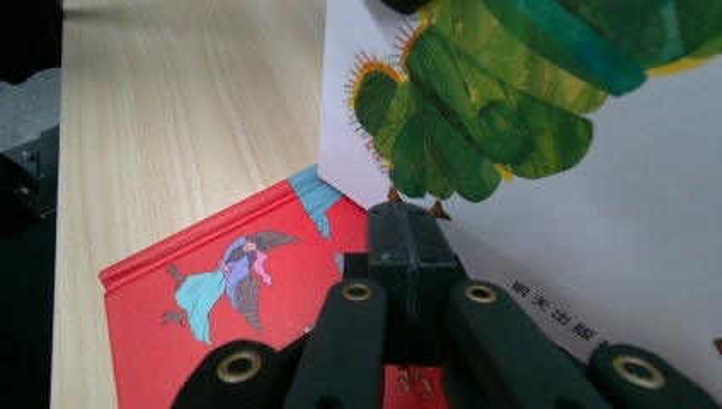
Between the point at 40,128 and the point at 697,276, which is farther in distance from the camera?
the point at 40,128

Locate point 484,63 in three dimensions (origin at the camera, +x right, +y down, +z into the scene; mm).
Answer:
(25, -29, 75)

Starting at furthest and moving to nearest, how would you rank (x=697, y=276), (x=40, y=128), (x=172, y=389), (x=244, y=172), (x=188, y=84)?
(x=40, y=128), (x=188, y=84), (x=244, y=172), (x=172, y=389), (x=697, y=276)

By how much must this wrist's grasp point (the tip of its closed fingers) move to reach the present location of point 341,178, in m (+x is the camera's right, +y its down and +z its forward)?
(-0.015, -0.015, 0.007)

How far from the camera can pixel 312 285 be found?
11.3cm

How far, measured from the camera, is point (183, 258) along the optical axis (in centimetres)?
12.4

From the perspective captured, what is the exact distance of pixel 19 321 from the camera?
0.215 metres

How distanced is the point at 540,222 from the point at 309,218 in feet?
0.246

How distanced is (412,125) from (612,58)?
0.045m

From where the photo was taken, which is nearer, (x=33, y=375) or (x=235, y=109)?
(x=235, y=109)

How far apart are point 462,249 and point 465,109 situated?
3.3 cm

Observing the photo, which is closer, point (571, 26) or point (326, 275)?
point (571, 26)

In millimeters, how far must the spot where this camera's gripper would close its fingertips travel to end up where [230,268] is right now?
53

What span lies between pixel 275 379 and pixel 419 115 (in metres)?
0.068

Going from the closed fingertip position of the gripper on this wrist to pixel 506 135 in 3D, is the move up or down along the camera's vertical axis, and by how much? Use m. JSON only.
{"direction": "up", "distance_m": 0.021}

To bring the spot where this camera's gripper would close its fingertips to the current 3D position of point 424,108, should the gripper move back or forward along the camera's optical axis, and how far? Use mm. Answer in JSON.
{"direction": "back", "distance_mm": 21}

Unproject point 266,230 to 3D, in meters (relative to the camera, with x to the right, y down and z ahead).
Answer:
(-0.032, 0.009, 0.125)

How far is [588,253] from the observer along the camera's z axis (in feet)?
0.222

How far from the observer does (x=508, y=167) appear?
0.235ft

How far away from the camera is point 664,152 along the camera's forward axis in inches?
2.40

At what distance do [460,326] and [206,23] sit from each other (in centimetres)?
22.3

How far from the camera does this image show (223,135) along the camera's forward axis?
16.4 centimetres

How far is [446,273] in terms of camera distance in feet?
0.225

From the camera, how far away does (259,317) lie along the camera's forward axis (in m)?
0.110

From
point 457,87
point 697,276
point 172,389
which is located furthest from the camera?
point 172,389

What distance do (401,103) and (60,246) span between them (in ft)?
0.470

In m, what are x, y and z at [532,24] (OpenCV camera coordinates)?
(0.031, -0.032, 0.066)
